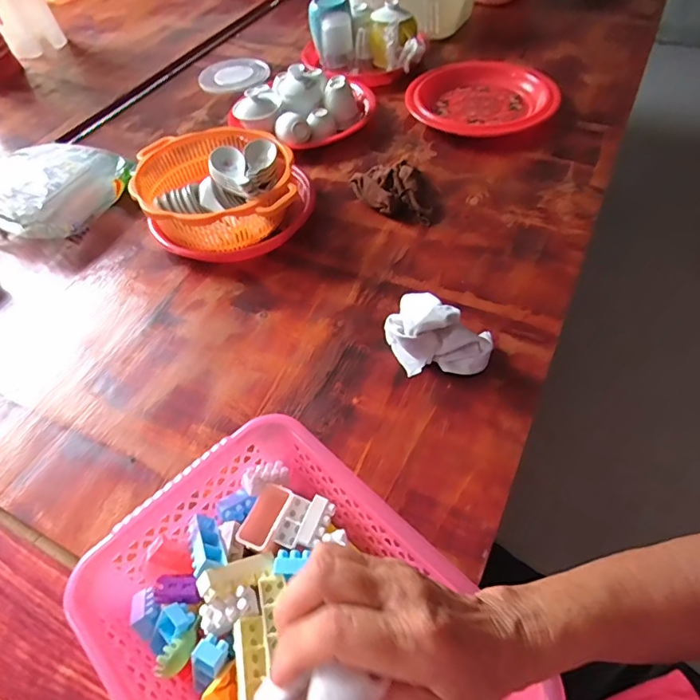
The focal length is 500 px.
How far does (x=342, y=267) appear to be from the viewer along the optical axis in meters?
0.666

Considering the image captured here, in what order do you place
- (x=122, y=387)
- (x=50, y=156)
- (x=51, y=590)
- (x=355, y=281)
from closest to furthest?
1. (x=51, y=590)
2. (x=122, y=387)
3. (x=355, y=281)
4. (x=50, y=156)

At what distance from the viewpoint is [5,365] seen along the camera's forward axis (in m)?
0.613

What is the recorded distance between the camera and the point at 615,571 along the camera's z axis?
30.3cm

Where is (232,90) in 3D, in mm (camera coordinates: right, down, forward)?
(-238, -525, 1014)

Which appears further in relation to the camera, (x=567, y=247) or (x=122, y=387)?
(x=567, y=247)

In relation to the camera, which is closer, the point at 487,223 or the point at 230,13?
the point at 487,223

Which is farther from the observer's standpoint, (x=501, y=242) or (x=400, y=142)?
(x=400, y=142)

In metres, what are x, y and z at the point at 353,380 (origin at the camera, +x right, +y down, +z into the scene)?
(0.004, 0.034, 0.552)

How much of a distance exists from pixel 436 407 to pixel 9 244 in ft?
2.268

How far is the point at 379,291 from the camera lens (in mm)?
636

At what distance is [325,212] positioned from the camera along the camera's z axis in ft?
2.430

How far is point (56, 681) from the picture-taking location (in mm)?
398

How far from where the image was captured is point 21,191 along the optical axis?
702 millimetres

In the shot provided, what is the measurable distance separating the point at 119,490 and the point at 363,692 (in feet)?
1.206

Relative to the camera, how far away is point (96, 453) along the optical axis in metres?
0.519

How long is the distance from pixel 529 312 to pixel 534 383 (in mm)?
99

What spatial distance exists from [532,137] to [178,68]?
76.9 centimetres

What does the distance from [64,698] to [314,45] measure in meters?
1.085

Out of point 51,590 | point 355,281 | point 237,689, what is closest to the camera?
point 237,689

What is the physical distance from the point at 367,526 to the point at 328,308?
300mm

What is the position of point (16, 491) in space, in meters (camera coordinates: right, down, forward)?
(-0.331, 0.140, 0.497)

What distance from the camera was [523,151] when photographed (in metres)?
0.798
